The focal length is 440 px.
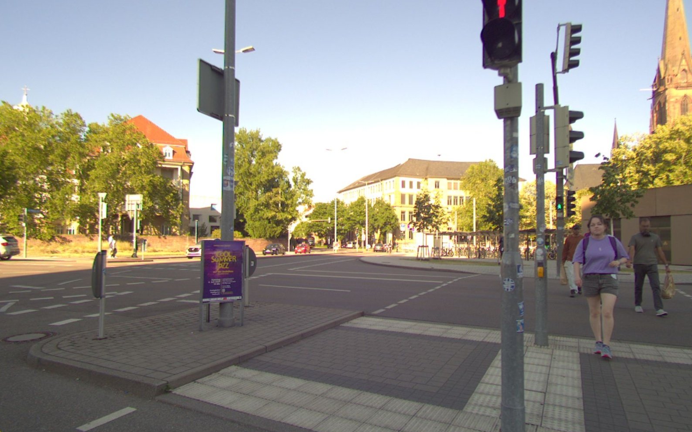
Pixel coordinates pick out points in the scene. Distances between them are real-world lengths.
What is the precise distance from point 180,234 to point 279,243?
56.7ft

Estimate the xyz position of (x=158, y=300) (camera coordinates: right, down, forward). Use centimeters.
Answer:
(-446, 194, 1029)

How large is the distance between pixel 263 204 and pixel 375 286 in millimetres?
65527

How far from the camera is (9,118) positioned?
174 ft

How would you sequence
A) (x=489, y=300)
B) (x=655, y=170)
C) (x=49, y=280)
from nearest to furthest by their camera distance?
(x=489, y=300) → (x=49, y=280) → (x=655, y=170)

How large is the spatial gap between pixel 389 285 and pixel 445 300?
9.80 ft

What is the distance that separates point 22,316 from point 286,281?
23.5 ft

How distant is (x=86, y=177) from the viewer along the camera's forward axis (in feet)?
202

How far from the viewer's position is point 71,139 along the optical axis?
184 feet

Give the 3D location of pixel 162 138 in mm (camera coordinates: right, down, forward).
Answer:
(-32996, -13497, 78352)

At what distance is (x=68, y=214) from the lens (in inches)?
2127

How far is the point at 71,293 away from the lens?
11465 millimetres

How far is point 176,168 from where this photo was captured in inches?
2923

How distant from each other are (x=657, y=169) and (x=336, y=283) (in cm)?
7259

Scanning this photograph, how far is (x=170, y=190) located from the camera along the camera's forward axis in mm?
65002

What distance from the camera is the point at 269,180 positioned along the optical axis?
260ft

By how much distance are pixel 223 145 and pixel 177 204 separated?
63.3 meters

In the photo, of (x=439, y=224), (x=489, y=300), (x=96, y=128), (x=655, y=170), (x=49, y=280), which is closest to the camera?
(x=489, y=300)

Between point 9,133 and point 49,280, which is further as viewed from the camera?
point 9,133

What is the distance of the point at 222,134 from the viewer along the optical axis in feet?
21.6

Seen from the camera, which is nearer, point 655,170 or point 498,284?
point 498,284

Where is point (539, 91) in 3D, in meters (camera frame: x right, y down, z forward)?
(1.40, -0.87, 3.18)

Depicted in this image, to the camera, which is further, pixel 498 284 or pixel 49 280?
pixel 49 280
